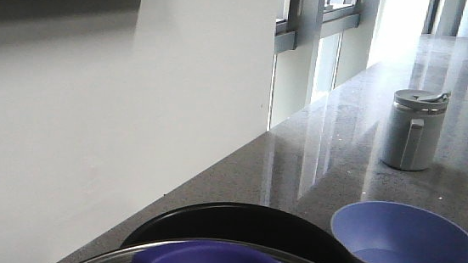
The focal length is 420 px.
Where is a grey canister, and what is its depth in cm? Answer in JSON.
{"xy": [418, 113], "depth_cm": 69.3}
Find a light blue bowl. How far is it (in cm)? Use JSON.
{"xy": [410, 251], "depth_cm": 50.6}
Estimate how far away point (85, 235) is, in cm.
52.9
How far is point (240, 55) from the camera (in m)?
0.722
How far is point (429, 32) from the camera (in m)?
2.143
